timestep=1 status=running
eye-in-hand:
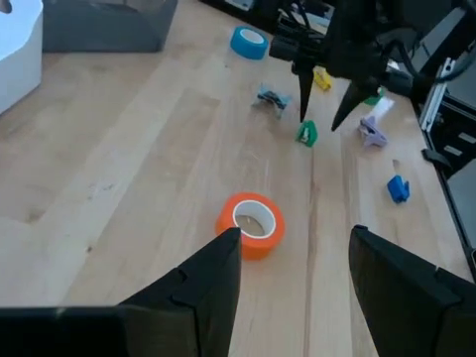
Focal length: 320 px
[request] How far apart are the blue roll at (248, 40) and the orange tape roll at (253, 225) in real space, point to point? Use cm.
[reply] It comes to 34.2 centimeters.
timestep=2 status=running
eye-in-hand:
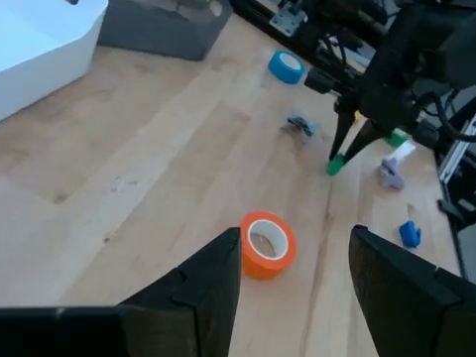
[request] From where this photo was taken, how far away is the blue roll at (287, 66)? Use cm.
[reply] The blue roll at (287, 66) sits about 53.9 centimeters away.
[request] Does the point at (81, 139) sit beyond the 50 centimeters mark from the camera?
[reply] no
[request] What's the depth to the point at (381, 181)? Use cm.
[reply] Looks like 49.2 centimeters.
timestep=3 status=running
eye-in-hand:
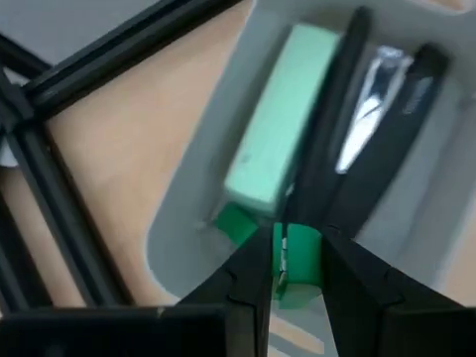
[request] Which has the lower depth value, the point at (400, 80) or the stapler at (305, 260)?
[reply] The stapler at (305, 260).
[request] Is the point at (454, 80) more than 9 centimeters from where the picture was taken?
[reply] yes
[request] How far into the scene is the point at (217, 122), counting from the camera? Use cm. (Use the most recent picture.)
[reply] It's 16.1 centimeters away.
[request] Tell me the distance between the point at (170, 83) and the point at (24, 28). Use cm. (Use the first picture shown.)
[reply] My estimate is 15.7 centimeters.
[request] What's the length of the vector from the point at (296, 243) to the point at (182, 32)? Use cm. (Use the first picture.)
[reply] 39.0 centimeters
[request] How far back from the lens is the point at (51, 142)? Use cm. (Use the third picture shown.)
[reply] About 24.9 centimeters.
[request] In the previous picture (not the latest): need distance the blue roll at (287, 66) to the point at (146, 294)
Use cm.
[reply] The distance is about 53.0 centimeters.
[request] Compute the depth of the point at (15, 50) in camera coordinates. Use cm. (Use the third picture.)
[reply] I'd say 25.9 centimeters.
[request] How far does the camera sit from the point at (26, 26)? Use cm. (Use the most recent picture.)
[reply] Its depth is about 26.9 centimeters.
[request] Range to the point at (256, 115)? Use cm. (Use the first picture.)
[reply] Depth: 44.5 centimeters.
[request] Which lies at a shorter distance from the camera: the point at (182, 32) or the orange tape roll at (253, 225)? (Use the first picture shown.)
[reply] The orange tape roll at (253, 225) is closer to the camera.
